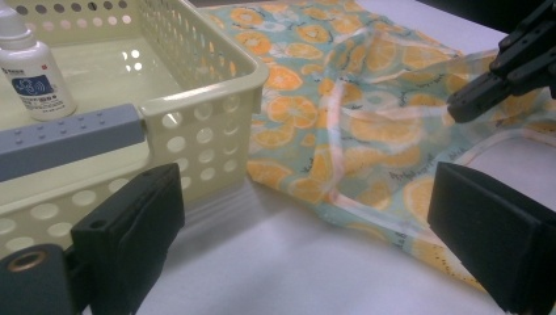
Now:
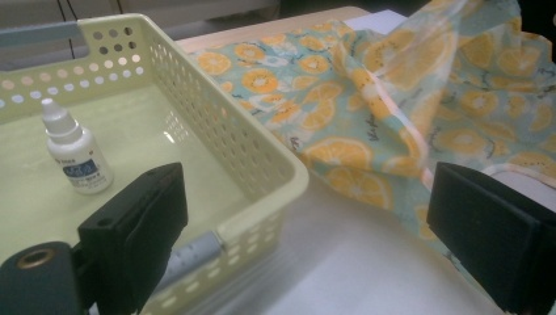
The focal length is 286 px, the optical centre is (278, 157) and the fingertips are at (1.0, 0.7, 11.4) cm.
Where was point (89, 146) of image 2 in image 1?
[42, 59]
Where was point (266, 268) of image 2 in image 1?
[225, 205]
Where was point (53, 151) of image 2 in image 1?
[0, 58]
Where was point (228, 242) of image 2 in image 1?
[151, 118]
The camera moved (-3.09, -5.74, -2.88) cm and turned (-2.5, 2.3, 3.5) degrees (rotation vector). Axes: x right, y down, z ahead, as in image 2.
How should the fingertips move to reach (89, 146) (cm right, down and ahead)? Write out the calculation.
Match in image 1: (42, 59)
Lens distortion: small
Corrected for the turn = (42, 59) rotated by (2.5, -2.3, -3.5) degrees = (12, 57)
Disparity in y = 57 - 146 = -89 px
Pixels from centre = 57 - 157 = -100 px
Depth = (focal length * move down - pixels from centre * move ahead) / disparity = (286 * (-5.74) - (-100) * (-2.88)) / (-89) = (-1641.64 - 288) / (-89) = -1929.64 / (-89) = 21.7 cm
Right of the camera: about -14.5 cm
Down from the camera: about -0.9 cm
From the fingertips = (right, down, depth) - fingertips = (-14.5, -0.9, 21.7) - (1.0, 0.7, 11.4) = (-15.5, -1.6, 10.3) cm
Between the fingers? no
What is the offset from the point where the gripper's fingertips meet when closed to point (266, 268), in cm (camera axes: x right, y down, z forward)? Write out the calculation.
Match in image 1: (225, 205)
Lens distortion: small
Corrected for the turn = (225, 205) rotated by (2.5, -2.3, -3.5) degrees = (216, 196)
Disparity in y = 196 - 268 = -72 px
Pixels from centre = 196 - 157 = 39 px
Depth = (focal length * move down - pixels from centre * move ahead) / disparity = (286 * (-5.74) - 39 * (-2.88)) / (-72) = (-1641.64 - (-112.32)) / (-72) = -1529.32 / (-72) = 21.2 cm
Right of the camera = (x - centre x) * depth / focal length = (266 - 278) * 21.2 / 286 = -0.9 cm
Down from the camera = (y - centre y) * depth / focal length = (268 - 157) * 21.2 / 286 = 8.2 cm
From the fingertips = (right, down, depth) - fingertips = (-0.9, 8.2, 21.2) - (1.0, 0.7, 11.4) = (-1.9, 7.5, 9.8) cm
Between the fingers? no
